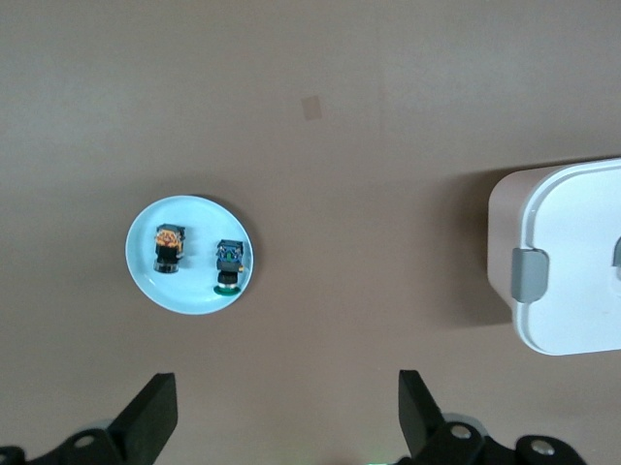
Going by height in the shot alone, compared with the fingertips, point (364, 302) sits higher.
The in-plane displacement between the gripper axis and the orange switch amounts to 7.7 in left and 0.5 in up.
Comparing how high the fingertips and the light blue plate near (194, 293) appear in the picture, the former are lower.
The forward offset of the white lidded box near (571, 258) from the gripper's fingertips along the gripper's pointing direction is 10.1 in.
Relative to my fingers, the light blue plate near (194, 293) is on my left.
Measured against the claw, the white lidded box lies right.
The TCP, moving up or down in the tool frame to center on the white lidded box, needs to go 0.6 in up.
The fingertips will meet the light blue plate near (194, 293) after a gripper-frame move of 6.8 in left, 2.4 in down and 16.1 in forward.
